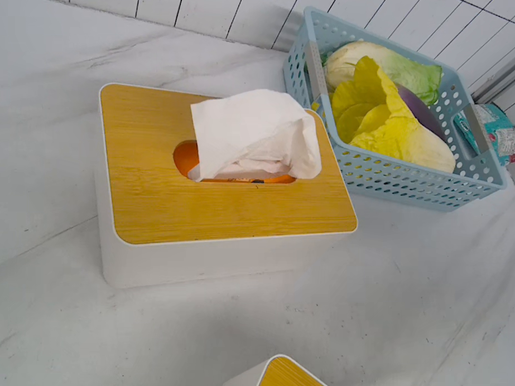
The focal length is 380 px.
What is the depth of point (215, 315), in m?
0.35
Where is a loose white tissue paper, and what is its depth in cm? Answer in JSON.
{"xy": [252, 129], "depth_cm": 26.8}
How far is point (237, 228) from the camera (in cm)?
28.3
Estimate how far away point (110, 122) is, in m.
0.27
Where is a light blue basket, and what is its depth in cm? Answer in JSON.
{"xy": [412, 181], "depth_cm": 46.7}
